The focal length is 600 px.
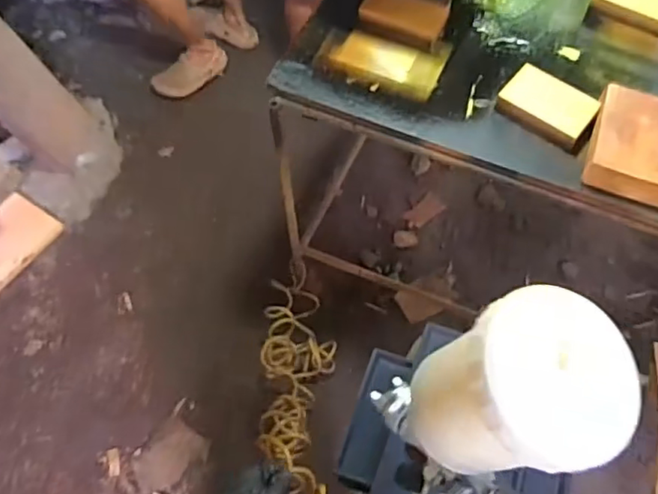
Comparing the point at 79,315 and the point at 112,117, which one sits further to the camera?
the point at 112,117

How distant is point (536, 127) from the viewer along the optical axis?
1.090 metres

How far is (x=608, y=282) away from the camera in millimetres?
1829

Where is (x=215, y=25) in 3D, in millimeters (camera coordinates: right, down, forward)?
(-430, -856, 2334)

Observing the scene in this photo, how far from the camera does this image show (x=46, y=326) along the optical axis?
1801 millimetres

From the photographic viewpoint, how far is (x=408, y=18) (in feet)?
3.970

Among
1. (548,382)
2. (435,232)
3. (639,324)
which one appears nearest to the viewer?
(548,382)

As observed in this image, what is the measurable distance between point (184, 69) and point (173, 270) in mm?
783

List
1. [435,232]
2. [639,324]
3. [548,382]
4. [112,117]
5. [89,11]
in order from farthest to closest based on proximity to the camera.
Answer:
[89,11] → [112,117] → [435,232] → [639,324] → [548,382]

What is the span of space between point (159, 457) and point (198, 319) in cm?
37.6

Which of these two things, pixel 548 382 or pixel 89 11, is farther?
pixel 89 11

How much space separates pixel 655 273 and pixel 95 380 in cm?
165.7

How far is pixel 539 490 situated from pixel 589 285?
98.3cm

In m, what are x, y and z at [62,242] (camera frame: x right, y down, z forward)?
(-0.800, -0.017, 1.909)

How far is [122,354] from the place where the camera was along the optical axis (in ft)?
5.797

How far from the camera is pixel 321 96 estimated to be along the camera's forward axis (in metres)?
1.137

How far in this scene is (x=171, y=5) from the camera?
6.679 ft

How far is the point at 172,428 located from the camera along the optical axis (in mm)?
1668

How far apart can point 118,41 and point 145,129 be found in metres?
0.406

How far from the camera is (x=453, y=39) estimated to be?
1.190m

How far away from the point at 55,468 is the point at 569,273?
157.2 cm

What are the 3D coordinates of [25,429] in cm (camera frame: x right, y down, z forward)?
(-79.0, 47.9, 168.4)

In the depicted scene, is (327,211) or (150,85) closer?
(327,211)
